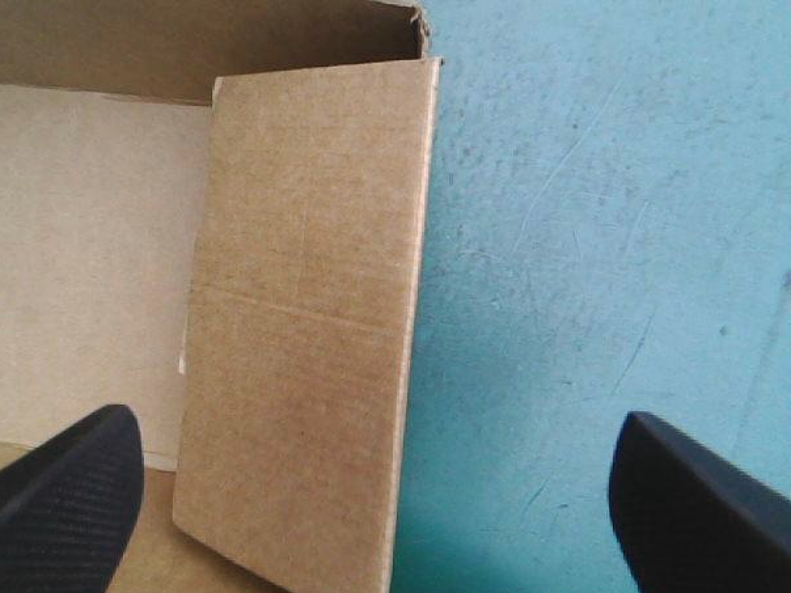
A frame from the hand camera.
Need to align with the box seen at (x=245, y=203): what's my horizontal and vertical correction in millimeters? Tell me briefly.
You'd go 43 mm to the left and 22 mm up.
What's the forward offset of the box seen at (x=245, y=203) from the fingertips along the tool axis in millimeters? Tell me briefly.
About 107 mm.
